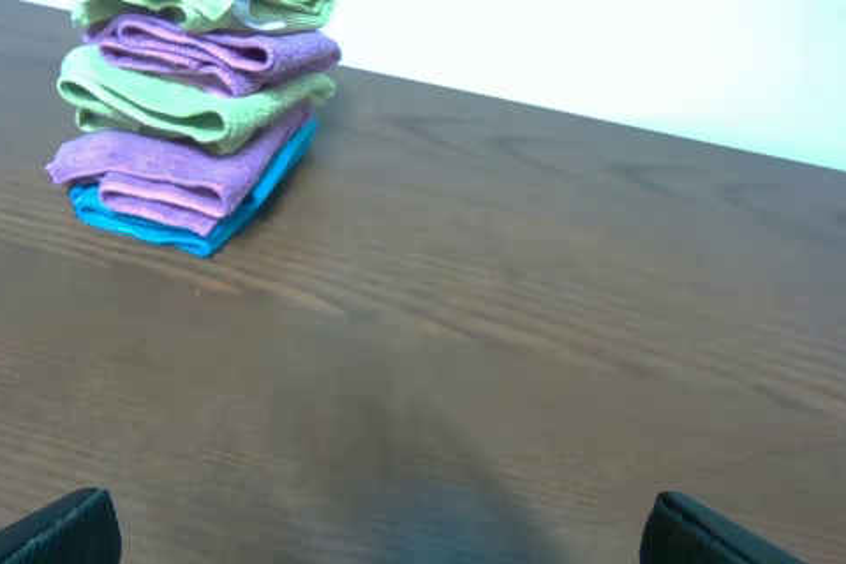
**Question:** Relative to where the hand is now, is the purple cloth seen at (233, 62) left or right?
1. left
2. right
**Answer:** 1.

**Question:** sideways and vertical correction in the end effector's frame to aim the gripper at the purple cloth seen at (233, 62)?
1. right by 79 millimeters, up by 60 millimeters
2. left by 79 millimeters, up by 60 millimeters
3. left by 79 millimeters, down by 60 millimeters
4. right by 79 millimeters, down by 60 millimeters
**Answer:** 2.

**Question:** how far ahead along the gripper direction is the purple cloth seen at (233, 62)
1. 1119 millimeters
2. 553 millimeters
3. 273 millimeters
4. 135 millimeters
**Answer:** 3.

